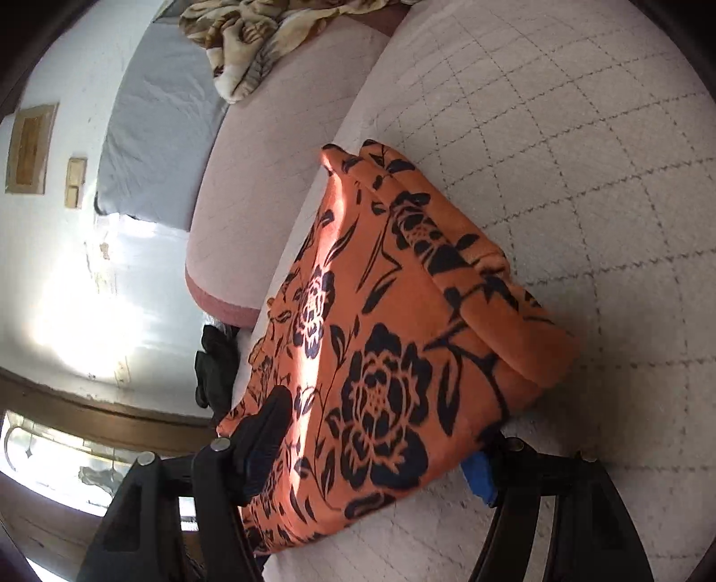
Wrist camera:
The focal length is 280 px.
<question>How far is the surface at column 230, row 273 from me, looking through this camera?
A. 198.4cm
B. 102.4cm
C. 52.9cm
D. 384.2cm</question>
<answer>C</answer>
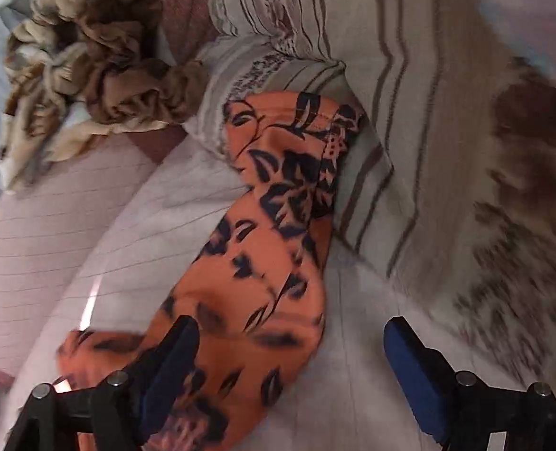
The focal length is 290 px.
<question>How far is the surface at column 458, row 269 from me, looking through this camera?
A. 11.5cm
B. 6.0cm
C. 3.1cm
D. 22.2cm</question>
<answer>A</answer>
